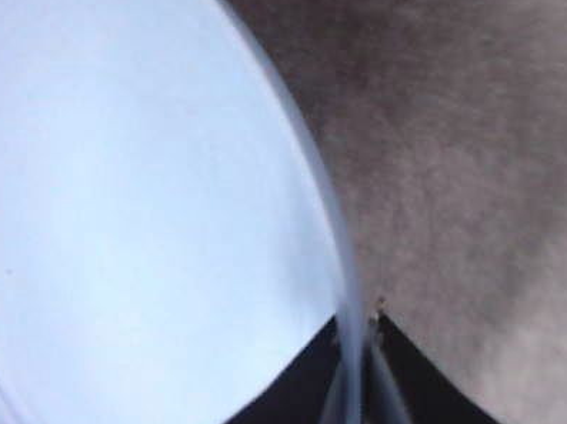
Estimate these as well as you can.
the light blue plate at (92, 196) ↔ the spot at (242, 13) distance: 7 centimeters
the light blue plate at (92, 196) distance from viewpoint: 19 centimeters
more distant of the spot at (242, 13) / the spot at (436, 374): the spot at (242, 13)
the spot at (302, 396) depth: 9 centimeters
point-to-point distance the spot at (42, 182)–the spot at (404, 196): 11 centimeters
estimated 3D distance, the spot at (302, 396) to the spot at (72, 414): 14 centimeters
